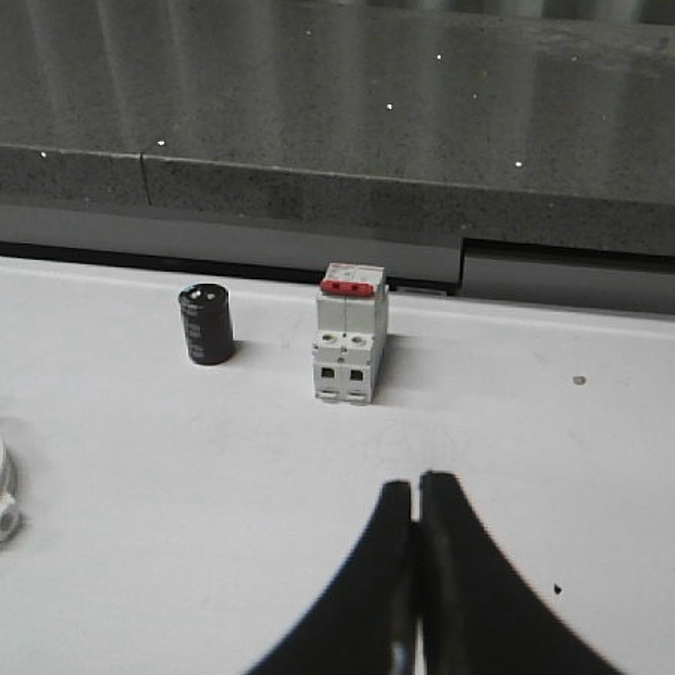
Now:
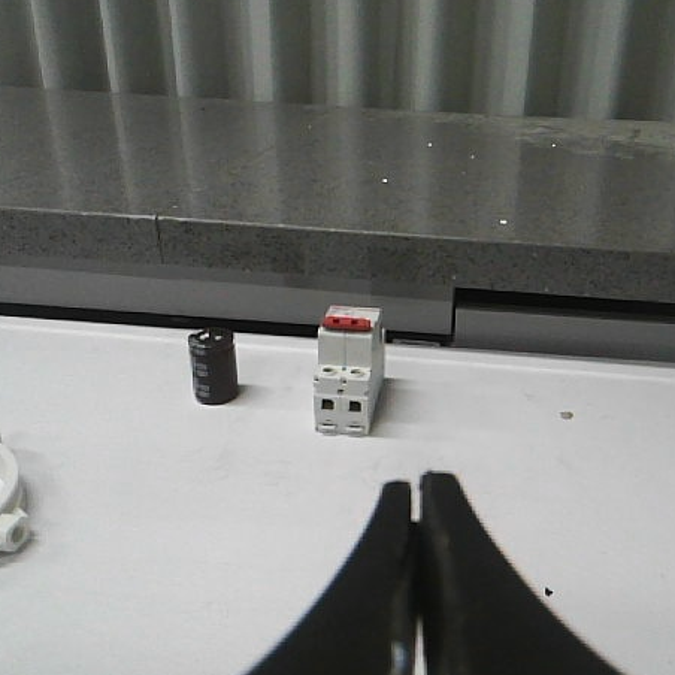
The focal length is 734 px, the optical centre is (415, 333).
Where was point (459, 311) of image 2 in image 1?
[467, 260]
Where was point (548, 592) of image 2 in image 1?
[557, 588]
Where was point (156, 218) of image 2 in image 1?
[140, 157]
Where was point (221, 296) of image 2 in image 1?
[215, 239]
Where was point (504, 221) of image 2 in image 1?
[518, 163]
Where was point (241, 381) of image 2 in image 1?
[237, 337]
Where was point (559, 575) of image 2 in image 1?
[567, 568]
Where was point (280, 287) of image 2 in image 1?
[276, 232]
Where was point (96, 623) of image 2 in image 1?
[90, 623]
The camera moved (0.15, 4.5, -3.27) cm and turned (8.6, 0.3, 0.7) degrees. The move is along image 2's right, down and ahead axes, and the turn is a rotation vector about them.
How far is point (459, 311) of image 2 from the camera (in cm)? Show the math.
In image 1: (467, 260)
Lens distortion: small
With the camera's turn undone = (467, 260) rotated by (-8.6, -0.3, -0.7) degrees = (463, 370)
Disparity in y = 370 - 311 = 59 px
Pixels from centre = 370 - 333 = 37 px
Depth = (focal length · move down - pixels from centre · move ahead) / disparity = (734 · 4.5 - 37 · (-3.27)) / 59 = (3303 - (-120.99)) / 59 = 3423.99 / 59 = 58.0 cm
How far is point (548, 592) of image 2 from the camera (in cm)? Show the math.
In image 1: (557, 588)
Lens distortion: small
With the camera's turn undone = (557, 588) rotated by (-8.6, -0.3, -0.7) degrees = (566, 717)
Disparity in y = 717 - 592 = 125 px
Pixels from centre = 717 - 333 = 384 px
Depth = (focal length · move down - pixels from centre · move ahead) / disparity = (734 · 4.5 - 384 · (-3.27)) / 125 = (3303 - (-1255.68)) / 125 = 4558.68 / 125 = 36.5 cm
